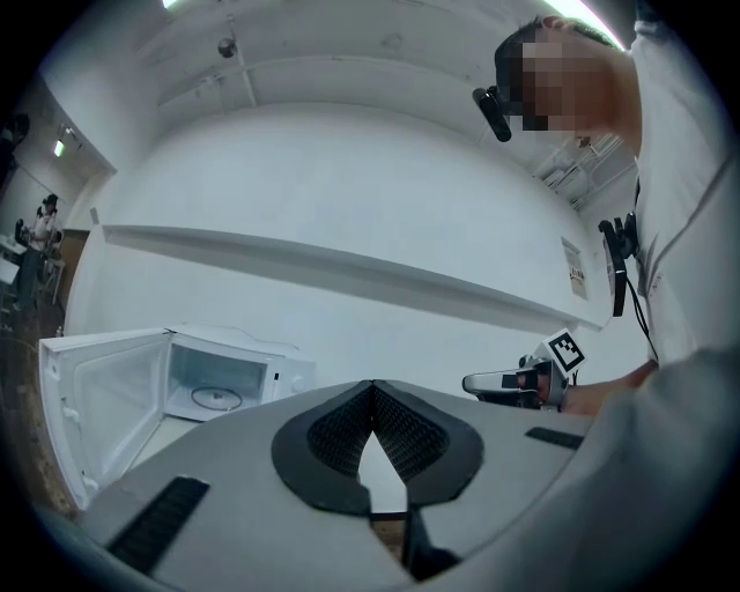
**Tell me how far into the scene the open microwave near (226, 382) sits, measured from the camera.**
About 53.7 centimetres

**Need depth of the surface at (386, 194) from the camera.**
About 86.1 centimetres

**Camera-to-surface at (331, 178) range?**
About 85.0 centimetres

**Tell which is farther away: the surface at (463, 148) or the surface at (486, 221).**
The surface at (463, 148)

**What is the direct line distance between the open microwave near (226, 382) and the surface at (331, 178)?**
About 110.9 centimetres

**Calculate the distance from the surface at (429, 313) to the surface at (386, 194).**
About 68.2 centimetres

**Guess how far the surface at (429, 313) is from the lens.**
About 90.0 centimetres

